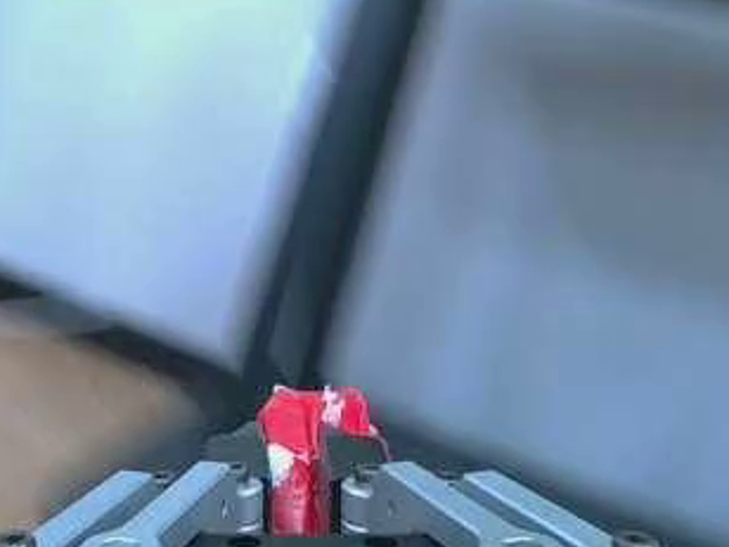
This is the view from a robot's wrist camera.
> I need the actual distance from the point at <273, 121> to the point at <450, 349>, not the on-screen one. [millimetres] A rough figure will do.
325
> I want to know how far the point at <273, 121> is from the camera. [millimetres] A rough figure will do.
1061
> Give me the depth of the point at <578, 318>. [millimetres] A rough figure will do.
992
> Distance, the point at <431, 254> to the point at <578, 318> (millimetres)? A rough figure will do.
165
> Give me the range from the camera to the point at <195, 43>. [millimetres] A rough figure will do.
1076
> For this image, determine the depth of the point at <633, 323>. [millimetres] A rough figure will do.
978
